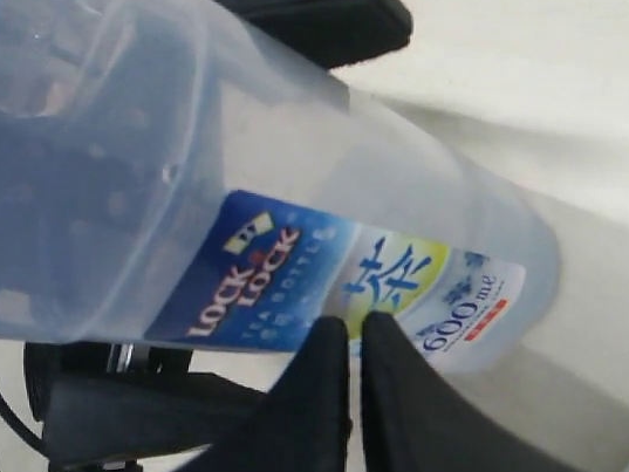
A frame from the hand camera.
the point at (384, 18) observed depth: 5 inches
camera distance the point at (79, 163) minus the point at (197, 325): -1 inch
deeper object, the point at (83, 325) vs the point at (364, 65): the point at (364, 65)
